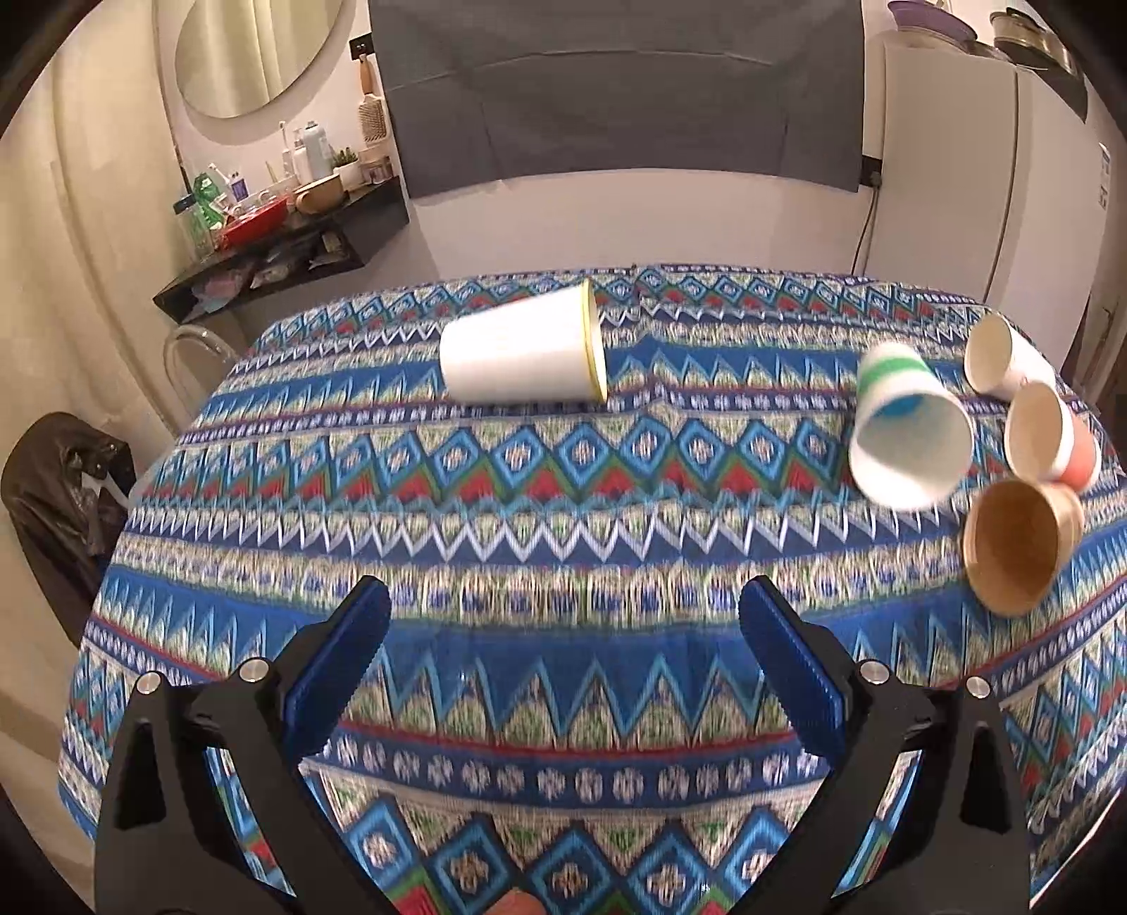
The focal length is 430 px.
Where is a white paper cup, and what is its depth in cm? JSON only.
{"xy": [530, 350], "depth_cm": 23.2}
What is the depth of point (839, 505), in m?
0.198
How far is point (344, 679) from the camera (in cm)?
7.9
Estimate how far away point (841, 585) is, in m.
0.168
